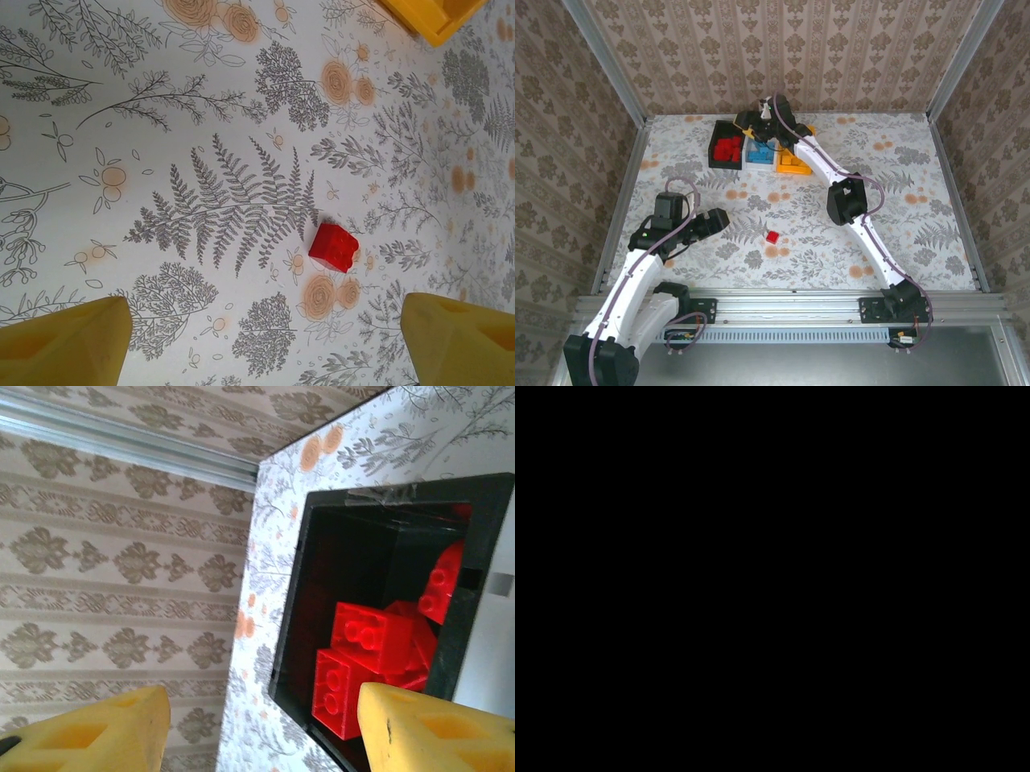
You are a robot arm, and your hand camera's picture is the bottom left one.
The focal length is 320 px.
### How far apart are the fingertips and the black bin at (289,627)?
Estimated at 0.115 meters.

